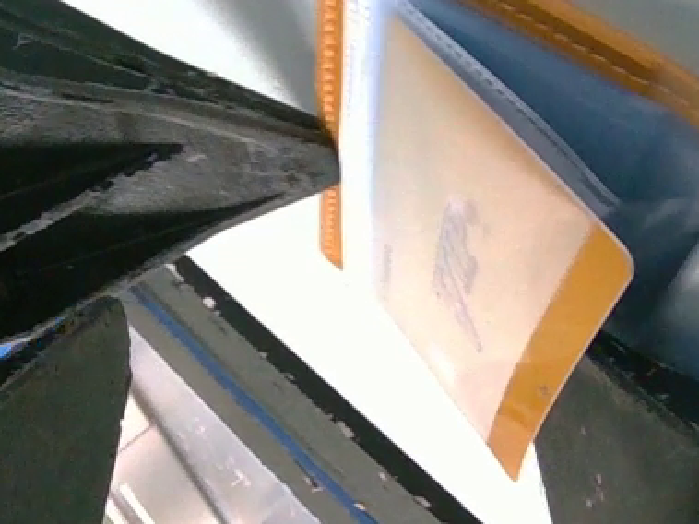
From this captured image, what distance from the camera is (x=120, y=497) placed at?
1.968 feet

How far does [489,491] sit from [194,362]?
0.191m

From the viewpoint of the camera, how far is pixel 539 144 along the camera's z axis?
0.109m

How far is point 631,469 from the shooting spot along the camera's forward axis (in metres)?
0.098

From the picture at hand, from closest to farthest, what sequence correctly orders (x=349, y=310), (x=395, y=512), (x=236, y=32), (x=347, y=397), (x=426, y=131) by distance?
(x=426, y=131)
(x=236, y=32)
(x=349, y=310)
(x=347, y=397)
(x=395, y=512)

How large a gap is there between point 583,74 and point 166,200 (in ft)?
0.284

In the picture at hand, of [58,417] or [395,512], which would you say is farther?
[395,512]

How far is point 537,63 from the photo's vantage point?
111 millimetres

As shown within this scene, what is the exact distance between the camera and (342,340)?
241 mm

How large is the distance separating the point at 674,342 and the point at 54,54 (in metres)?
0.109

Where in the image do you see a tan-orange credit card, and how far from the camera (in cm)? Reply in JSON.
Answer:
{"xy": [491, 261], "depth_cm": 12.8}

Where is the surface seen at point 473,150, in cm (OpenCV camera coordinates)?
(1.8, -1.7, 11.9)

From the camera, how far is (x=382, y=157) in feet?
0.473

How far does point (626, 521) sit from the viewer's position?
100 millimetres

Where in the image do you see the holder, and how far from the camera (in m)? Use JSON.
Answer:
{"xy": [332, 11], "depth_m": 0.139}

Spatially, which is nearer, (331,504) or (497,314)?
(497,314)

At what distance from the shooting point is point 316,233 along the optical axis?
0.683ft

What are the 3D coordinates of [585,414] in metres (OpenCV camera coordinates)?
(0.033, 0.021, 0.114)
